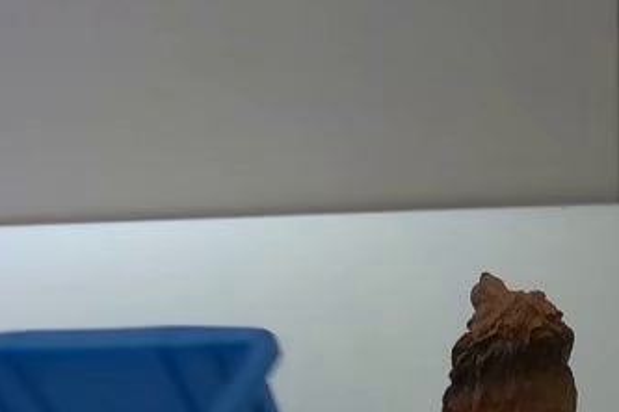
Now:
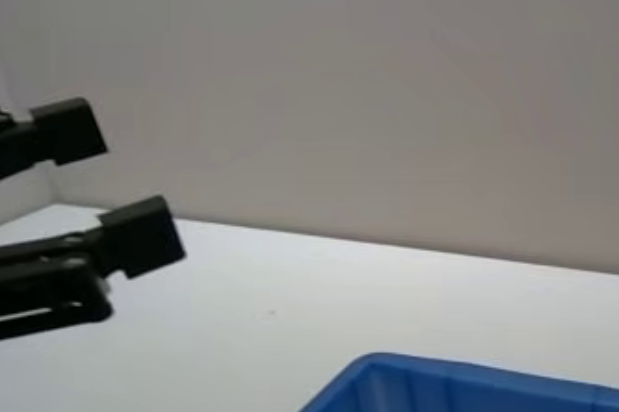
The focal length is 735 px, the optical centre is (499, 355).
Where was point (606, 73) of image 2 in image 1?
[196, 1]
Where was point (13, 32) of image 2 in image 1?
out of view
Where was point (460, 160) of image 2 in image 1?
[76, 117]
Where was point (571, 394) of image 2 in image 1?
[138, 339]
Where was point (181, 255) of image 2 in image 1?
out of view
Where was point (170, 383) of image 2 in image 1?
out of view
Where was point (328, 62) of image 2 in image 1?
out of view
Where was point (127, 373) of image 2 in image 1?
out of view
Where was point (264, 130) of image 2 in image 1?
out of view
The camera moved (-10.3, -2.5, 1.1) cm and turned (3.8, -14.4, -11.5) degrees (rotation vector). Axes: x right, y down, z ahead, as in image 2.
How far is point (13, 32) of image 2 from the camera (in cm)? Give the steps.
Same point in image 1: out of view, so can't triangulate
Depth by eye ≈ 78.3 cm
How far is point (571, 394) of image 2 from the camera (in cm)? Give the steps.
Same point in image 1: (138, 339)
Lens distortion: small
With the camera's turn undone = (138, 339) rotated by (-3.8, 14.4, 11.5) degrees = (350, 339)
Disparity in x = 350 − 571 = -221 px
Pixels from centre = 350 − 499 = -149 px
Depth = (focal length × move right − pixels from centre × move ahead) / disparity = (735 × (-10.3) − (-149) × 1.1) / (-221) = (-7570.5 − (-163.9)) / (-221) = -7406.6 / (-221) = 33.5 cm
